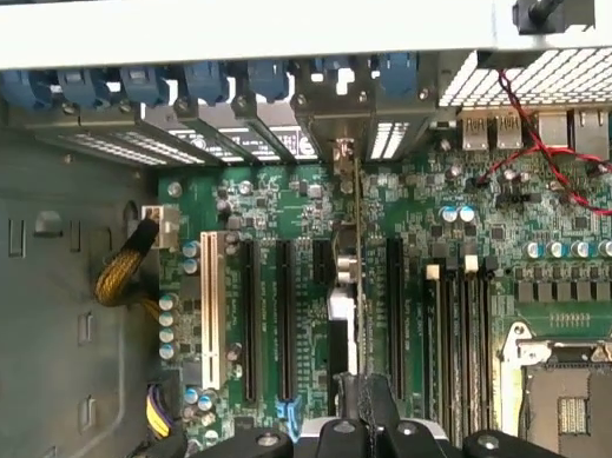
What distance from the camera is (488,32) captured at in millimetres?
109

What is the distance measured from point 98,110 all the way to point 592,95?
20.7 cm

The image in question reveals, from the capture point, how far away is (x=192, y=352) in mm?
272

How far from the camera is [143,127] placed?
172 millimetres

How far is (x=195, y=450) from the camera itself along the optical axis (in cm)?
27.1

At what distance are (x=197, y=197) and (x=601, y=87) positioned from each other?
212 mm

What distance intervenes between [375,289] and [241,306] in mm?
78

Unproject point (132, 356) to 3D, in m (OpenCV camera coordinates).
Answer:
(-0.094, 0.069, 0.258)

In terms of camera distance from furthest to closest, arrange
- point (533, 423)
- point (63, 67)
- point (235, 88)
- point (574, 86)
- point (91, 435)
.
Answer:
point (533, 423)
point (91, 435)
point (574, 86)
point (235, 88)
point (63, 67)

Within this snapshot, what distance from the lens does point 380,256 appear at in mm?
261

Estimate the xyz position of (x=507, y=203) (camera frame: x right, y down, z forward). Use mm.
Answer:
(113, -14, 253)

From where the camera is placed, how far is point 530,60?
0.12m

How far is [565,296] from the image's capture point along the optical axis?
0.24 meters

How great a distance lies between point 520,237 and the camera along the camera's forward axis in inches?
9.96

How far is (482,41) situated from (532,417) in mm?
221

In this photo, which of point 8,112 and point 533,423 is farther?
point 533,423

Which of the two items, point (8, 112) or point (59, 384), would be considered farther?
point (59, 384)
